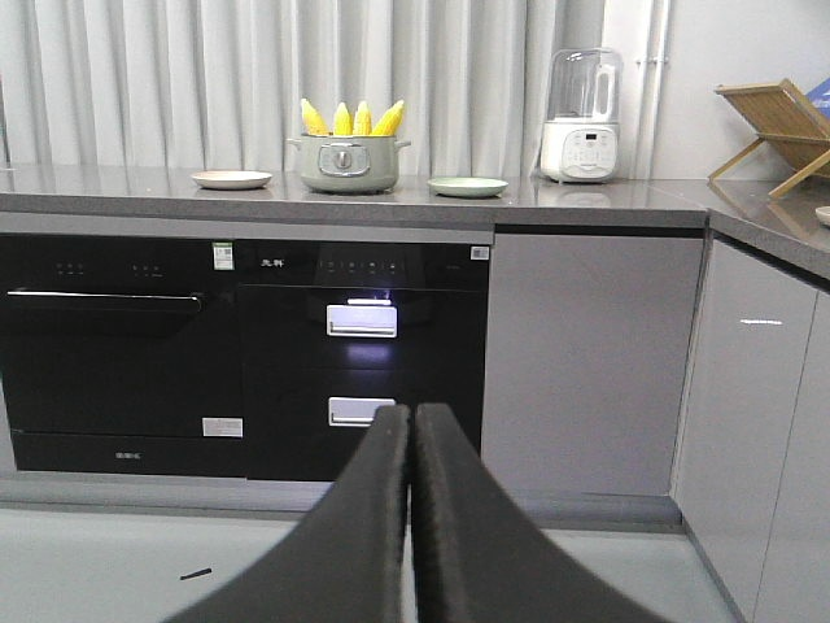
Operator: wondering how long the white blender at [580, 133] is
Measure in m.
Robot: approximately 0.35 metres
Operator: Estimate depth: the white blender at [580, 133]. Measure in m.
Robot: approximately 1.76 metres
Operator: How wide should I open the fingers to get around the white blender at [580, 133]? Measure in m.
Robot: approximately 0.21 metres
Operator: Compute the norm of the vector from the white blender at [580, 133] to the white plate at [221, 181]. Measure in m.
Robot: approximately 0.95 metres
